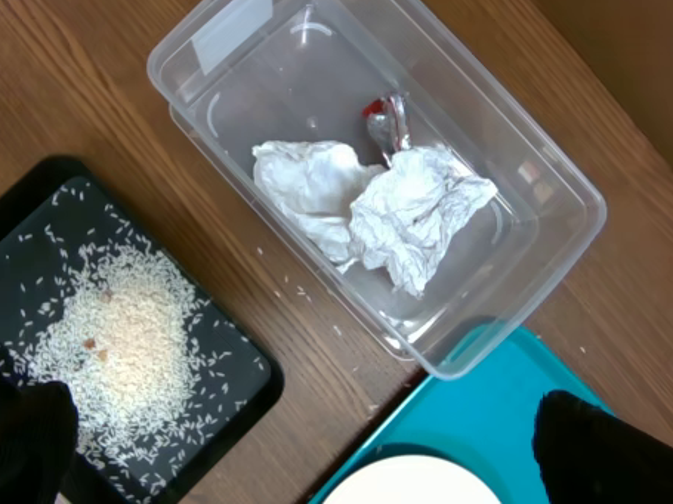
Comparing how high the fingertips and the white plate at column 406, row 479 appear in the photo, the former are higher.
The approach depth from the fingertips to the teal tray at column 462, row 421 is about 247 mm.
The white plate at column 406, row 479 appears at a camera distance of 413 mm.
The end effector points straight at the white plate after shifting 85 mm right and 296 mm down.
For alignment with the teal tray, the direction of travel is right.
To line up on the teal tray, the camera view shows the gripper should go down.
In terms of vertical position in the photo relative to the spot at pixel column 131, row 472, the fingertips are further up.
